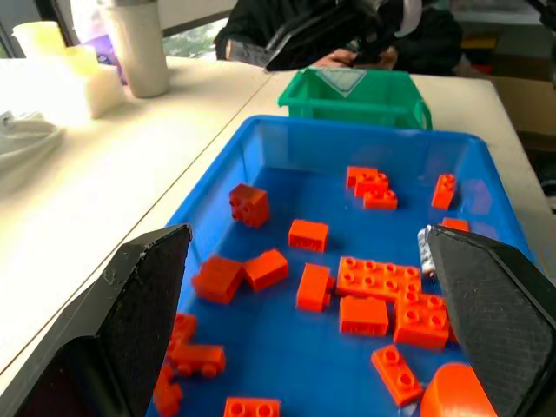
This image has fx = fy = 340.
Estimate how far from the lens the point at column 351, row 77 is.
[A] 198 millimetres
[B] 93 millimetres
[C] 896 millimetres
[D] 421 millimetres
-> D
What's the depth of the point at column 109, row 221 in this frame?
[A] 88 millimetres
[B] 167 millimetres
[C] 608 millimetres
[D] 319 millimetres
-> D
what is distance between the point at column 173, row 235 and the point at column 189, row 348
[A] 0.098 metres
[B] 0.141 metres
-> B
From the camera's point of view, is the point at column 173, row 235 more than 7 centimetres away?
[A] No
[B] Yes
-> B
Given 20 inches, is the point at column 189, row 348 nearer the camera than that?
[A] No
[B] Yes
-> B
